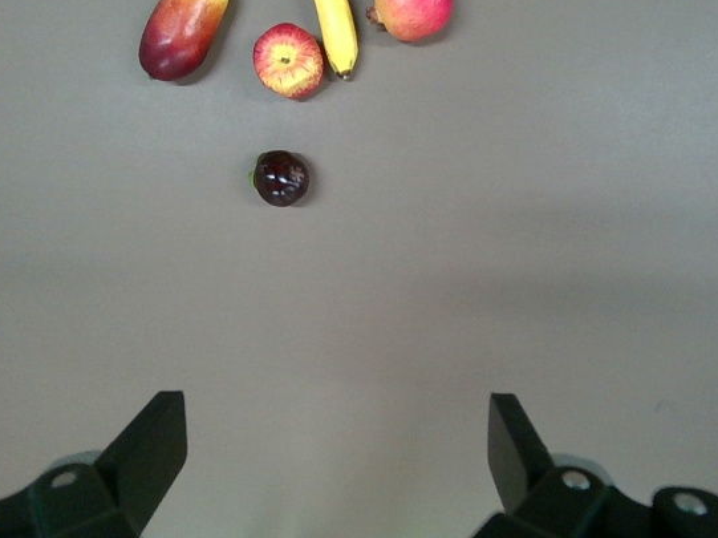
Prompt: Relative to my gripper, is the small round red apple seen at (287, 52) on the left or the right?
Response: left

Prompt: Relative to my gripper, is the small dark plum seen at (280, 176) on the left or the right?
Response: left

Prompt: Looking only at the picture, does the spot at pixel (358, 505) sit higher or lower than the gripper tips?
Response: lower

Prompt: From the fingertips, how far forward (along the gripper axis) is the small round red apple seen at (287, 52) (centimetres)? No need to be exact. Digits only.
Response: 37

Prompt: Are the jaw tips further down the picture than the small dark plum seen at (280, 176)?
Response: yes

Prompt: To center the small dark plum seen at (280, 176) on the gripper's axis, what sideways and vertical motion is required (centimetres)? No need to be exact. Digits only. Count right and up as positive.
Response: (-8, 8)

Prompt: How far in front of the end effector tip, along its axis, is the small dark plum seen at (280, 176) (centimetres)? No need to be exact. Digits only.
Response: 39

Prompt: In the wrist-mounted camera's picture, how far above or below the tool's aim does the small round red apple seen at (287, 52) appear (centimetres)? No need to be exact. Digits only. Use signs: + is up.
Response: 20

